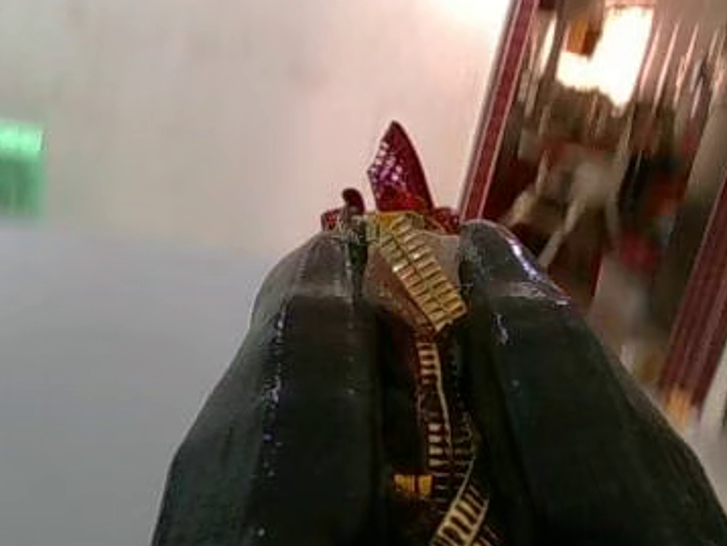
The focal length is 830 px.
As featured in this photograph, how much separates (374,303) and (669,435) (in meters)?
0.028

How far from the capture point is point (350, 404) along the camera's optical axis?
63 millimetres

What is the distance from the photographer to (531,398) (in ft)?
0.211

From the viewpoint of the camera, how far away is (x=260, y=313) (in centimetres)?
7.7

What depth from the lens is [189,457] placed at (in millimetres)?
64

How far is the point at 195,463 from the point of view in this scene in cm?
6.3

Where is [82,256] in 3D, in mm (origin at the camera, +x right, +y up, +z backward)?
(-285, 17, -822)

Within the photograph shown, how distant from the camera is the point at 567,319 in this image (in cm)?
7.2

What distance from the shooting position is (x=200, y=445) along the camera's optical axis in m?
0.064

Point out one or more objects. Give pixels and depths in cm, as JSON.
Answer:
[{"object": "wrapper", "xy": [423, 317], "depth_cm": 7.7}]

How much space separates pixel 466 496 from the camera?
0.066 metres

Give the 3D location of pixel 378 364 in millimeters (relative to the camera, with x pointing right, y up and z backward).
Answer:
(1, -8, -70)
